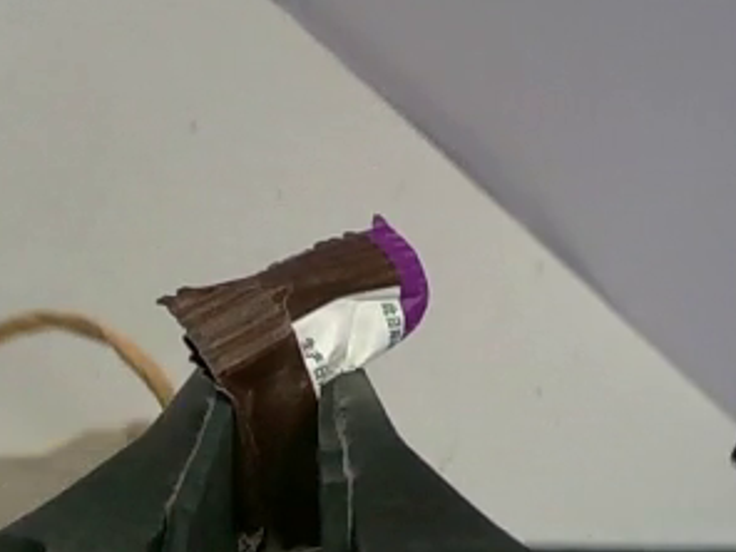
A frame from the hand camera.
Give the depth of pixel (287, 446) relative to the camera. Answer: About 131 mm.
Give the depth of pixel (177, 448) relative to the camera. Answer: About 101 mm.
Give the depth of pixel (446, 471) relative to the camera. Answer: About 672 mm.
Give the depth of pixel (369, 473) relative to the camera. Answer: About 94 mm.
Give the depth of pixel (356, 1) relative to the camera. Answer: About 829 mm.
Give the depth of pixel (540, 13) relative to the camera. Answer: About 736 mm.
